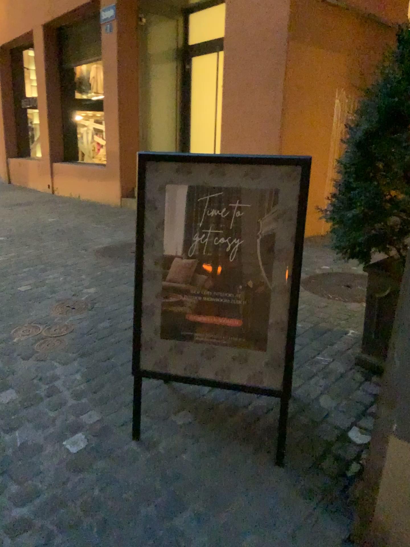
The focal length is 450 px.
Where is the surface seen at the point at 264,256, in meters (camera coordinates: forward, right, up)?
(1.65, 0.22, 0.04)

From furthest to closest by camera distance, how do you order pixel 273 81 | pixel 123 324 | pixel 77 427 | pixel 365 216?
pixel 273 81 > pixel 123 324 > pixel 365 216 > pixel 77 427

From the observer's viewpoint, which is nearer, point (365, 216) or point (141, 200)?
point (141, 200)

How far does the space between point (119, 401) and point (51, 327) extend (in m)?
0.97

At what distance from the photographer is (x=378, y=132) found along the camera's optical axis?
2055 mm

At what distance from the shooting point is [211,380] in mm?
1754

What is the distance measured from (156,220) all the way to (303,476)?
3.60 ft

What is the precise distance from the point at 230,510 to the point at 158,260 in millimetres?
913

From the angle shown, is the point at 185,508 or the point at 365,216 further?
the point at 365,216

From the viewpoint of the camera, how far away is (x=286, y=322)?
167 cm

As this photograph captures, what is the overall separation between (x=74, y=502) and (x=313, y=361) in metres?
1.40

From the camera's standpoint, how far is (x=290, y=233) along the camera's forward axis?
1.61m

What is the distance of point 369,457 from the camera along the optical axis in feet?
4.44

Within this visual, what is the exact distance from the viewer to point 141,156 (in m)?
1.77

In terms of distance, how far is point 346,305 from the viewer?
322cm

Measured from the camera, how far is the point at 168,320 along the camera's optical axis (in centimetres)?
177

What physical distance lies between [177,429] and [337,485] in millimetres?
663

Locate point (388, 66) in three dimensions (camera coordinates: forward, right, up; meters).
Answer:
(2.07, 0.85, 0.92)

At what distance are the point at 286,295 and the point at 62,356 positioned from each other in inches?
55.3

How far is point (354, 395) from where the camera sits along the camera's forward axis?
7.05ft

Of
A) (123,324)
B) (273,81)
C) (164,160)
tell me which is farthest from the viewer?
(273,81)

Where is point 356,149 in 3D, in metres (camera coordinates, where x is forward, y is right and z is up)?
(2.15, 0.73, 0.56)

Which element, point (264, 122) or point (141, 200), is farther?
point (264, 122)
